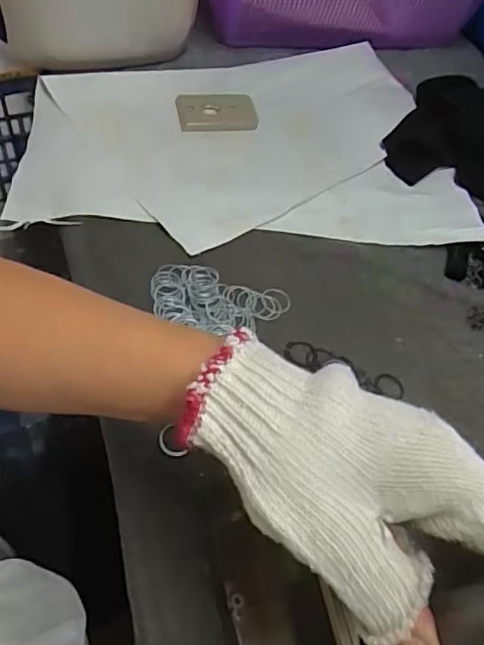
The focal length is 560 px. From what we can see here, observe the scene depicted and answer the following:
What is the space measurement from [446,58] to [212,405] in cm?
57.9

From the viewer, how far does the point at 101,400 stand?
25.6 cm

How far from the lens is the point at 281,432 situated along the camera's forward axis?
0.210 meters

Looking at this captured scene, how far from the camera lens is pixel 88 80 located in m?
0.542

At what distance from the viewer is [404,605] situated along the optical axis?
19.6cm

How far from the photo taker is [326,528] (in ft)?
0.661

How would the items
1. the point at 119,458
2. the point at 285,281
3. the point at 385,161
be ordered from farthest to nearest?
the point at 385,161, the point at 285,281, the point at 119,458

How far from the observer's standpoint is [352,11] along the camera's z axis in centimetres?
59.3

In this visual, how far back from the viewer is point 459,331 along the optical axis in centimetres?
43.1

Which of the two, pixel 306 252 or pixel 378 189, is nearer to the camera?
pixel 306 252

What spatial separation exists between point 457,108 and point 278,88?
7.01 inches

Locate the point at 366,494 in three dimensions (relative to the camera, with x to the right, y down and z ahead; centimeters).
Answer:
(4.4, 6.1, 20.5)

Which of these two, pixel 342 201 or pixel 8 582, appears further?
pixel 342 201

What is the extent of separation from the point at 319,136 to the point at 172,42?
194mm

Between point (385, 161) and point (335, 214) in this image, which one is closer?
point (335, 214)

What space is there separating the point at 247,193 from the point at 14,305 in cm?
26.7

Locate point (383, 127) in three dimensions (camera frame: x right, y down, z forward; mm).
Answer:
(139, -191, 537)

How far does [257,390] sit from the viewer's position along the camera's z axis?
0.724 ft

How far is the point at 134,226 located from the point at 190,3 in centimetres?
24.7

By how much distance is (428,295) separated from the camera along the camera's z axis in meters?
0.445

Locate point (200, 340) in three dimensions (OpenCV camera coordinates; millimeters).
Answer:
(-18, 7, 247)

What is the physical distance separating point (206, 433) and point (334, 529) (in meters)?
0.058

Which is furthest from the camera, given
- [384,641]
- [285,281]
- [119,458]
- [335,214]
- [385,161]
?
[385,161]
